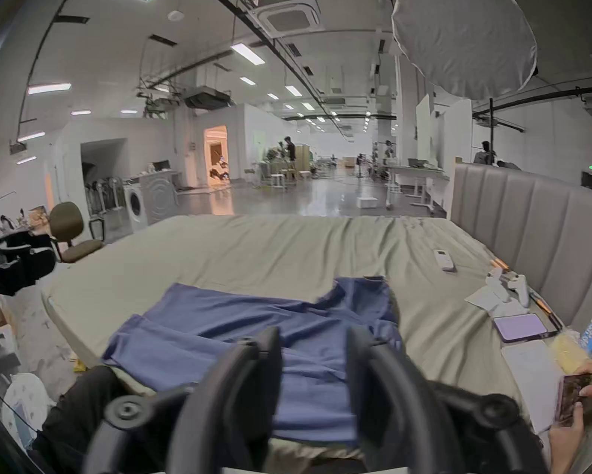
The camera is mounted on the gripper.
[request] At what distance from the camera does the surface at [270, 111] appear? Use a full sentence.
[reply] Looking through the camera, the surface at [270, 111] is about 7.25 meters away.
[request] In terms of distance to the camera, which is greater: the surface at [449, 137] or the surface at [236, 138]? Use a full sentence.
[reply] Of the surface at [449, 137] and the surface at [236, 138], the one with the larger depth is the surface at [236, 138].
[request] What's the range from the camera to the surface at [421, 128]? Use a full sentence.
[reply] Seen from the camera, the surface at [421, 128] lies at a depth of 3.42 meters.
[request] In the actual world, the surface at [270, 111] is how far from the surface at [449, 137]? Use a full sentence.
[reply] Measured in 3D, the distance from the surface at [270, 111] to the surface at [449, 137] is 6.66 meters.
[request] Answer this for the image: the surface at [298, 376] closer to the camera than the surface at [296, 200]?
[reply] yep
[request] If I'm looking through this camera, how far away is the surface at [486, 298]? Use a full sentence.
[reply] The surface at [486, 298] lies at roughly 0.39 meters from the camera.
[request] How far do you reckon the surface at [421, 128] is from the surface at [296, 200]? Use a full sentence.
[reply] The surface at [421, 128] and the surface at [296, 200] are 3.02 meters apart.
